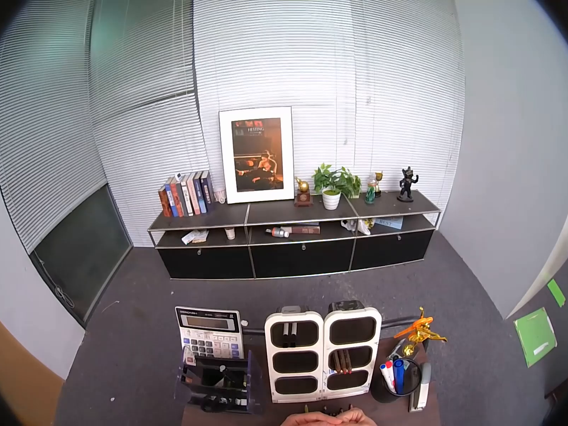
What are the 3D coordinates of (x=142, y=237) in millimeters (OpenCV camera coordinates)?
(-1468, 248, 1913)

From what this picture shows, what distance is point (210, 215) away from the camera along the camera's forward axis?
1499mm

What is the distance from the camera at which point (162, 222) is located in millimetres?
1413

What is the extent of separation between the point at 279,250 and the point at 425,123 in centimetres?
162.7

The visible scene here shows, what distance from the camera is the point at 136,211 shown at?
5.783 ft

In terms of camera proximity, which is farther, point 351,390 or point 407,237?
point 407,237

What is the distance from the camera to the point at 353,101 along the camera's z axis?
1352 mm

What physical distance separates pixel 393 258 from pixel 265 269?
1133mm

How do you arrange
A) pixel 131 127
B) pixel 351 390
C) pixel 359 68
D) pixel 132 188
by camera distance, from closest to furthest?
pixel 351 390 → pixel 359 68 → pixel 131 127 → pixel 132 188

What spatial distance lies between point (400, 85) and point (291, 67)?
0.811m

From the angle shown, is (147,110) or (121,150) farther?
(121,150)

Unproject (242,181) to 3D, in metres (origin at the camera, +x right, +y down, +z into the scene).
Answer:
(-0.298, -0.227, 1.558)

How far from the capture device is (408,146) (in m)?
1.471

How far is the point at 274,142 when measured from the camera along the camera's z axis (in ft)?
4.820

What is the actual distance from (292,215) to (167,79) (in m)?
1.353

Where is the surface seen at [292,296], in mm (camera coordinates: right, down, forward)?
(62, 592, 1485)

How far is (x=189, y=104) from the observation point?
1347mm

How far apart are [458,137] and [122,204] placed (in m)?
3.170

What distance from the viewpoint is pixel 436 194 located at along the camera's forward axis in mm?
1640

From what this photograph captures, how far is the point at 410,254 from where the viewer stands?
1.512 metres

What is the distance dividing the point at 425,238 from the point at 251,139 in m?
1.533

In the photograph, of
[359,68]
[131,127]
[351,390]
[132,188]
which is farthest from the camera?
[132,188]
